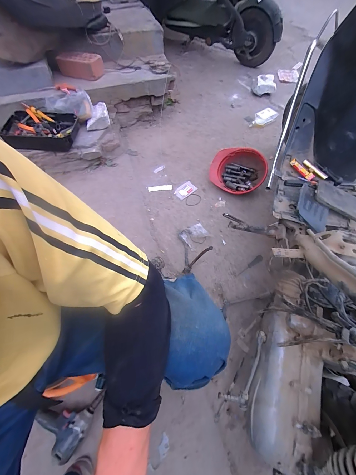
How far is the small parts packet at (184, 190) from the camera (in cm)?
108.5
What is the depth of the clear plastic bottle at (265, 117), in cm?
137.4
